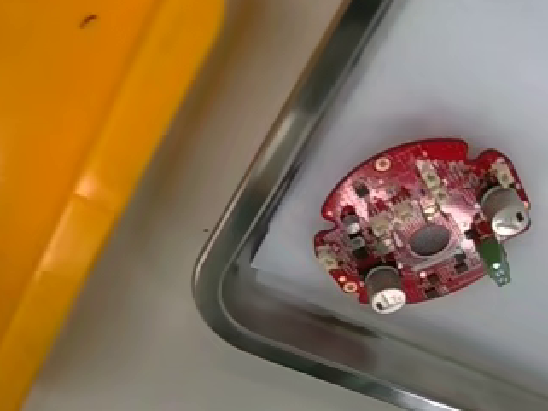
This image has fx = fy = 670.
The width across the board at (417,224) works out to 9.3 centimeters.
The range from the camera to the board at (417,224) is 28.7 centimeters.
